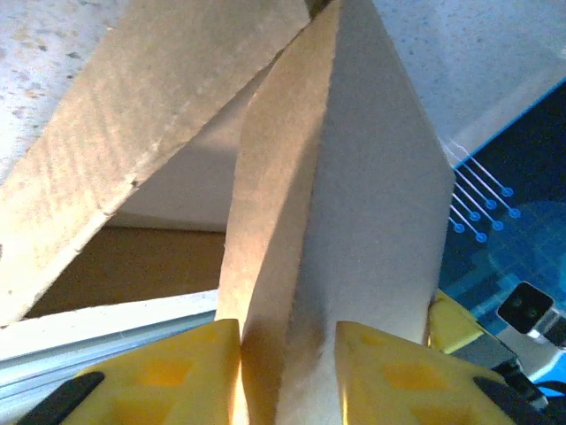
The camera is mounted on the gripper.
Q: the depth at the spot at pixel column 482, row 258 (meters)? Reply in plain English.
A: From where the picture was taken, the spot at pixel column 482, row 258 is about 0.671 meters away.
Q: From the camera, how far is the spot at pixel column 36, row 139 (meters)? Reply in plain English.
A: In camera coordinates, the spot at pixel column 36, row 139 has a depth of 0.134 meters.
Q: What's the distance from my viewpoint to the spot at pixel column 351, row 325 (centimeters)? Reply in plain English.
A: The range from the camera to the spot at pixel column 351, row 325 is 8.4 centimeters.
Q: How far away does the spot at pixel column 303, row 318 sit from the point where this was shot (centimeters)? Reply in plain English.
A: The depth of the spot at pixel column 303, row 318 is 9.1 centimeters.
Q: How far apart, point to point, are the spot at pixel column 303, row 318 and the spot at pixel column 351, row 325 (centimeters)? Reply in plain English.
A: The distance from the spot at pixel column 303, row 318 to the spot at pixel column 351, row 325 is 1.3 centimeters.
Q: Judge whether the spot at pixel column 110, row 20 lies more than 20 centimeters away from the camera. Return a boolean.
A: false
